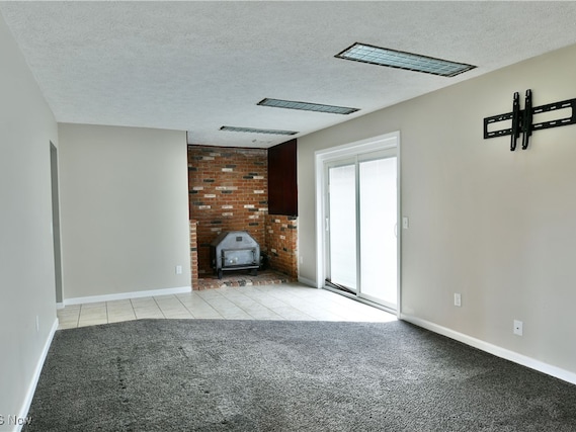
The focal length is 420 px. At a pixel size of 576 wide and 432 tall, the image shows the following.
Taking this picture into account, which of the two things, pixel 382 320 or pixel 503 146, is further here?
pixel 382 320

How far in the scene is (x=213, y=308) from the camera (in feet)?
16.4

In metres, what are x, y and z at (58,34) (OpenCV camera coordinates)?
(-1.33, -1.05, 2.51)

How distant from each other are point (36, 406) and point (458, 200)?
3.40 metres

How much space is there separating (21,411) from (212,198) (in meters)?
5.07

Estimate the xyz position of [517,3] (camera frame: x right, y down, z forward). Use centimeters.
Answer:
(117, -108, 213)

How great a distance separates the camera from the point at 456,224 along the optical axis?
365cm

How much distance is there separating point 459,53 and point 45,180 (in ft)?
11.5

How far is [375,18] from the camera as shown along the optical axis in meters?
2.30

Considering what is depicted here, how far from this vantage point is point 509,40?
2.62 m

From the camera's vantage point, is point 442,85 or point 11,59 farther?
point 442,85

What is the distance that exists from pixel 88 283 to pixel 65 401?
9.62 ft

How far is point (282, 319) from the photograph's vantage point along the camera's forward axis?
176 inches

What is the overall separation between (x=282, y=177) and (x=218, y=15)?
482cm

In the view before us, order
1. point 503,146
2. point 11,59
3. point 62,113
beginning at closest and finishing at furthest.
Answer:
point 11,59 → point 503,146 → point 62,113

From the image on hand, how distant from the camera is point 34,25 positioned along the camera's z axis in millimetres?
2387

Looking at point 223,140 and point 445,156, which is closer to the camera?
point 445,156

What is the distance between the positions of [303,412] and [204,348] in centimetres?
137

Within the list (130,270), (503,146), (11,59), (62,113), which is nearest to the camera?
(11,59)

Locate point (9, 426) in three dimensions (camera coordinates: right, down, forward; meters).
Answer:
(-1.38, 1.04, 2.14)

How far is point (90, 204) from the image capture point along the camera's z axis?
5371mm

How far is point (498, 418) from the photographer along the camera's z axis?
2.36 meters

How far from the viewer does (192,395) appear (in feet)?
9.00
